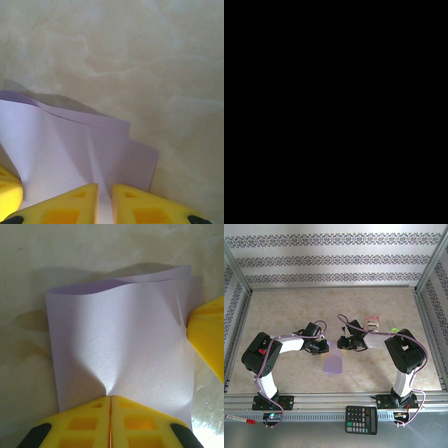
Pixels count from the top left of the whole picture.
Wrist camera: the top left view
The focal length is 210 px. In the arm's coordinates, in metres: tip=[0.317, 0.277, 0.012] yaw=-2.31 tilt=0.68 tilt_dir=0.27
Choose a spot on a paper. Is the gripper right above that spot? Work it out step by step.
Paper: pixel (68, 149)
Spot straight below the gripper: (110, 192)
Error right in the image ≈ -0.024 m
Error up in the image ≈ 0.016 m
Image right, in the arm's axes = (cos(yaw), sin(yaw)) = (cos(-2.31), sin(-2.31)) = (-0.674, -0.739)
Image up, in the arm's axes = (-sin(yaw), cos(yaw)) = (0.739, -0.674)
Move = error right × image right + error up × image up = -0.024 × (-0.674, -0.739) + 0.016 × (0.739, -0.674) = (0.028, 0.007) m
Goal = tip + move = (0.317, 0.277) + (0.028, 0.007) = (0.345, 0.284) m
Distance to move = √(0.028² + 0.007²) = 0.029 m
Lined up (within 0.02 m)? 0.029 ≥ 0.02, so no
